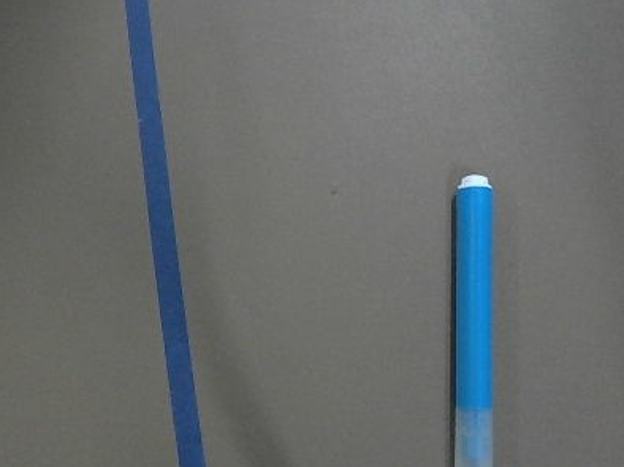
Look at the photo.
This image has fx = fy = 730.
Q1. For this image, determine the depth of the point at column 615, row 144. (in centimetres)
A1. 32.9 centimetres.

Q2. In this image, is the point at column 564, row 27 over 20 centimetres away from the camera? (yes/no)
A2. Yes.

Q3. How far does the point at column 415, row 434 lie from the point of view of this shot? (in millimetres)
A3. 305 millimetres.

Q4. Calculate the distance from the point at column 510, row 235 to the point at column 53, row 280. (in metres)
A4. 0.195 metres.

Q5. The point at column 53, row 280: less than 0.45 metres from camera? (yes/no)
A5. Yes.

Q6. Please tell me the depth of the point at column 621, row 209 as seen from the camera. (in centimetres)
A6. 32.4 centimetres.

